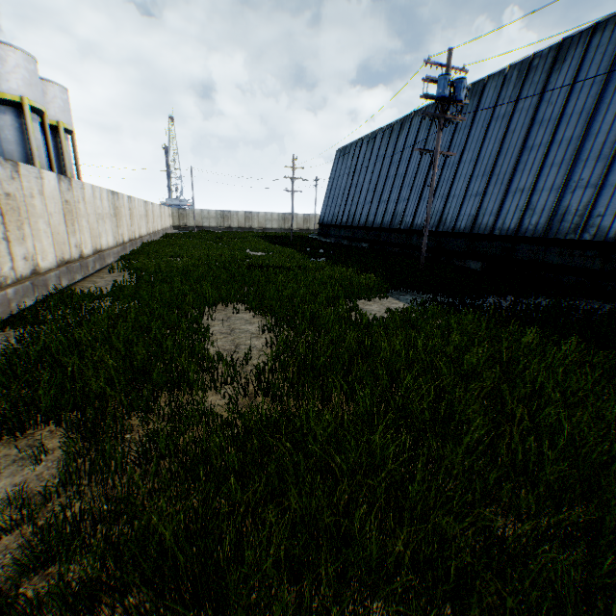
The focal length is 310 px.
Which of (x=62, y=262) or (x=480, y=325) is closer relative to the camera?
(x=480, y=325)

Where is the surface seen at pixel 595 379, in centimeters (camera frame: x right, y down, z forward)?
(474, 118, 508)

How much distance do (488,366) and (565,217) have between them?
1311 cm

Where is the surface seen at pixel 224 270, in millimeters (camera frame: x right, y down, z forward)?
(-3685, -1640, 13633)

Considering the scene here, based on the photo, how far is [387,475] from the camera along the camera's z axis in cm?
293

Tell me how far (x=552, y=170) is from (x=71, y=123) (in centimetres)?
3584

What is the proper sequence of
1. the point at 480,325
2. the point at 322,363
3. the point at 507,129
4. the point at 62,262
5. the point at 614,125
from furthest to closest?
the point at 507,129, the point at 614,125, the point at 62,262, the point at 480,325, the point at 322,363

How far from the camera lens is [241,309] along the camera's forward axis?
29.9ft

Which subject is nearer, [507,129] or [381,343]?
[381,343]

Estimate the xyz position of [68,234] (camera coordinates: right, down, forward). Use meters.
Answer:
(-8.44, -2.60, 10.87)

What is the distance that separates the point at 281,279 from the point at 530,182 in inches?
547

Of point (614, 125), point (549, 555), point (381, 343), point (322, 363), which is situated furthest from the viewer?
point (614, 125)

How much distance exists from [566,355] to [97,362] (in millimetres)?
8192

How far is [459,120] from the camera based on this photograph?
13.9 meters

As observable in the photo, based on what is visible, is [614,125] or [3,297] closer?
[3,297]

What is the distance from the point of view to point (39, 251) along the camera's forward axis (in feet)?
29.1

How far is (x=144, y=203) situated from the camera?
87.1 feet

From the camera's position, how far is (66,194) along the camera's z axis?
429 inches

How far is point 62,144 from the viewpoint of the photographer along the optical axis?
85.6 feet

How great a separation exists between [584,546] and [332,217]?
3803 cm

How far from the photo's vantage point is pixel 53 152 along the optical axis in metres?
23.8

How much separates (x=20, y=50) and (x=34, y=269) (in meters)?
22.4

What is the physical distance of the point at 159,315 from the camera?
7.58m
